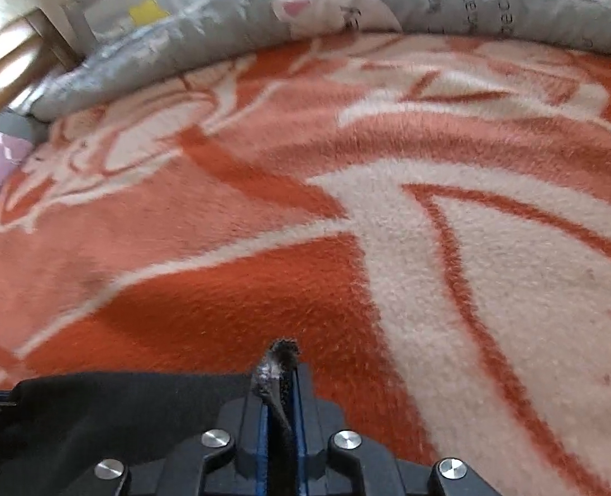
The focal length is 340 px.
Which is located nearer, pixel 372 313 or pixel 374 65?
pixel 372 313

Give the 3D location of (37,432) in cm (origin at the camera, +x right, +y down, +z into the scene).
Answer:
(-20.6, 13.8, 17.5)

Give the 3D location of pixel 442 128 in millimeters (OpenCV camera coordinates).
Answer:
(134, -119, 303)

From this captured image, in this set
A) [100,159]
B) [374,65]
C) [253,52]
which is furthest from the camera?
[253,52]

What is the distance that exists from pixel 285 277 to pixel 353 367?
82mm

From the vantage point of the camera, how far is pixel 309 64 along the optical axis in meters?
0.511

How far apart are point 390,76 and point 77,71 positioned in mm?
1217

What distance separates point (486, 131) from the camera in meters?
0.285

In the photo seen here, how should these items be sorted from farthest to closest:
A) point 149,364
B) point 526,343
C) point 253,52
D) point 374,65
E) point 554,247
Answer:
point 253,52 → point 374,65 → point 149,364 → point 554,247 → point 526,343

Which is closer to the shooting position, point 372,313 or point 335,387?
point 335,387

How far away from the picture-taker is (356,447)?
2.84 inches

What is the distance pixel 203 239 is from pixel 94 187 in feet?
0.988

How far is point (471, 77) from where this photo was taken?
35.2 cm

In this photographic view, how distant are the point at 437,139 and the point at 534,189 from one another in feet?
0.339

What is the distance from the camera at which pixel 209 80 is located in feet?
2.018

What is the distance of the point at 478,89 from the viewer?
0.333 metres

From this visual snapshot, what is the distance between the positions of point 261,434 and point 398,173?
245mm

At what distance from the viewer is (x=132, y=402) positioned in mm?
165

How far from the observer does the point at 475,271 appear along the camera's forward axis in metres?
0.199

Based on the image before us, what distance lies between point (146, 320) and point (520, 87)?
0.474 metres

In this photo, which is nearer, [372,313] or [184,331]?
[372,313]

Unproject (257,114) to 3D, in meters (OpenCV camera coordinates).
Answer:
(-0.060, -0.179, 0.428)

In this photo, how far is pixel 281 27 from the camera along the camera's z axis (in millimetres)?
567
